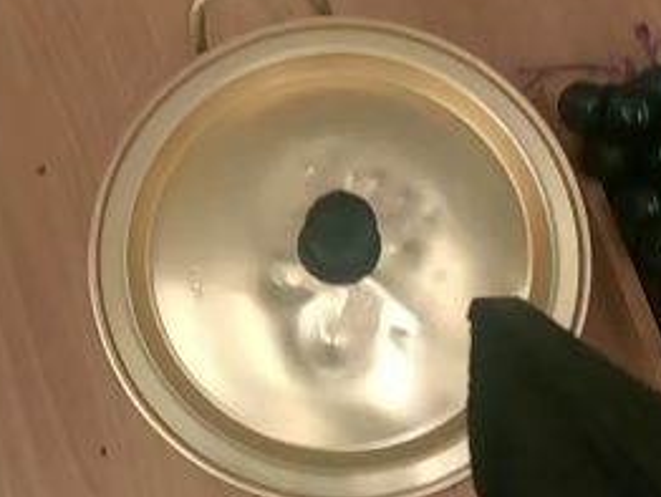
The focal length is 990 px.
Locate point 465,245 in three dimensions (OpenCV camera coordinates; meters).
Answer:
(0.046, -0.001, 0.343)

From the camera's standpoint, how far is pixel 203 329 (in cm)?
33.0

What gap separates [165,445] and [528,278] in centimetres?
15.7

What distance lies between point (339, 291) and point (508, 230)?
2.53 inches

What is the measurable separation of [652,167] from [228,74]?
164mm

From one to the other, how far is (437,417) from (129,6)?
0.775 feet

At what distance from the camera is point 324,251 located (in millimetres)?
313

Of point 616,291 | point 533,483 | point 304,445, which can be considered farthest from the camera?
point 616,291

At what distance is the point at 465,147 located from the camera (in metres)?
0.351

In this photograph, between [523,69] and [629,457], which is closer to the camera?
[629,457]

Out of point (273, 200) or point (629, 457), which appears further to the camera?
point (273, 200)

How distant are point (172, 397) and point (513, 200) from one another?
0.134m

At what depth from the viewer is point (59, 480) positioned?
0.389 metres

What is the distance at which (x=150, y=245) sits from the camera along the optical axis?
0.334m

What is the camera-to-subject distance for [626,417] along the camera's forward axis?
0.283ft

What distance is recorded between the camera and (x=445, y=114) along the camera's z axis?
354mm

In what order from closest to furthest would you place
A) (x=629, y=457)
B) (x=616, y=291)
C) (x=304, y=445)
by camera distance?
1. (x=629, y=457)
2. (x=304, y=445)
3. (x=616, y=291)

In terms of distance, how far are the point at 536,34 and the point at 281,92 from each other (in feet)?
0.482

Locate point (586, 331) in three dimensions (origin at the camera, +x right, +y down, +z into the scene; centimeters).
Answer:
(10.3, 3.3, 40.5)

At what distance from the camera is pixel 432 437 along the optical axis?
326mm

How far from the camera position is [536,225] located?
0.345 m

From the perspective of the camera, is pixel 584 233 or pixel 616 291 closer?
pixel 584 233

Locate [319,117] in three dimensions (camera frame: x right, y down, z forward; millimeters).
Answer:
(-4, -47, 348)
